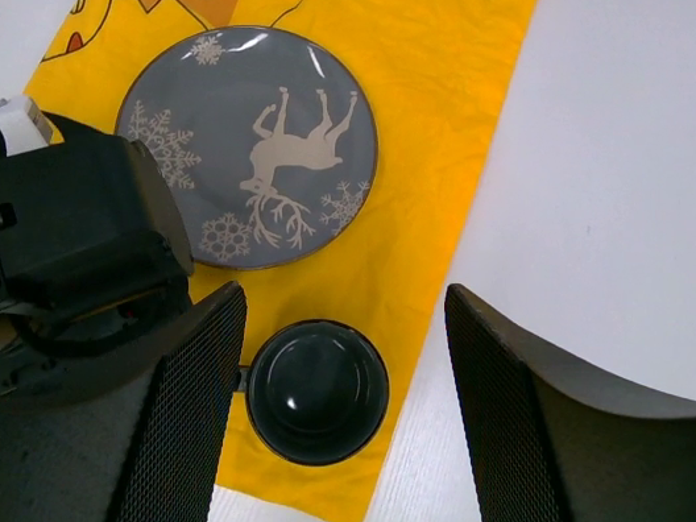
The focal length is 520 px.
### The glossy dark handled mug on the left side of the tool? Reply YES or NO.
YES

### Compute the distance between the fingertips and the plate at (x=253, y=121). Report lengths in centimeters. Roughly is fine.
32 cm

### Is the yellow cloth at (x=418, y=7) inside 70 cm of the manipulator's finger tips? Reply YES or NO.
YES

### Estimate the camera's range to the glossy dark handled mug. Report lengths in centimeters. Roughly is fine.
39 cm

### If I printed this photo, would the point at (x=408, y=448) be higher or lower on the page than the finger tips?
lower

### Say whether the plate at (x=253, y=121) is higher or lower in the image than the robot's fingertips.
higher

